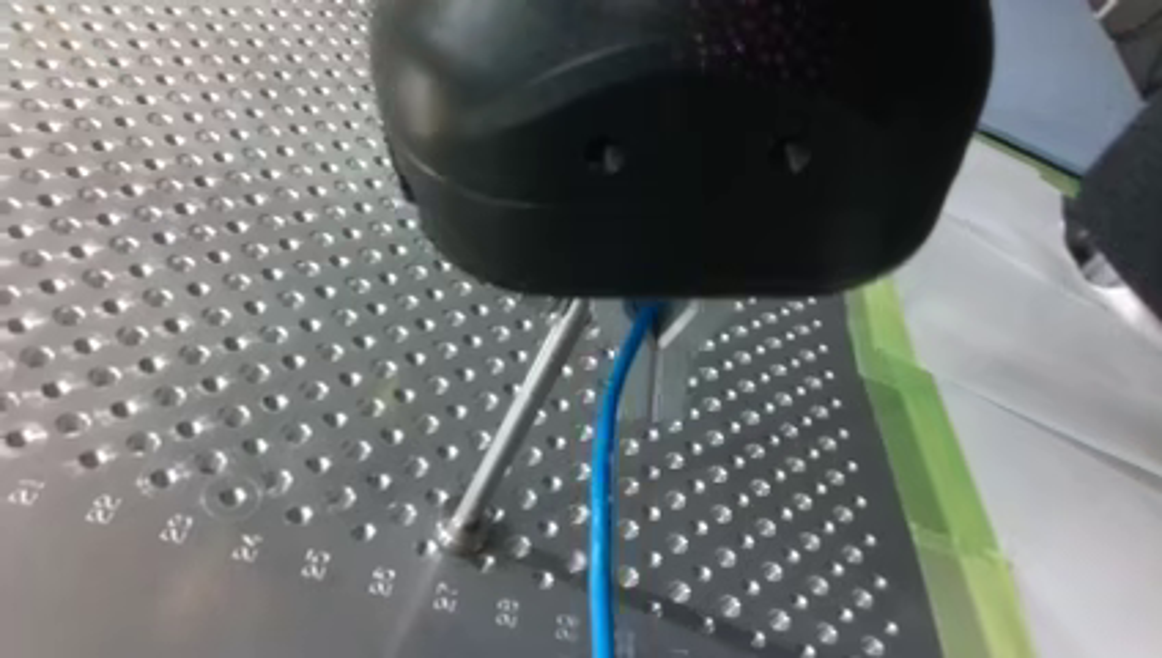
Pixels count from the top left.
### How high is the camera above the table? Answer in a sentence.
The lens's height over the table is 23.3cm.

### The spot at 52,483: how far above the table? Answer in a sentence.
Measured up from the table, the spot at 52,483 is at 0.0cm.

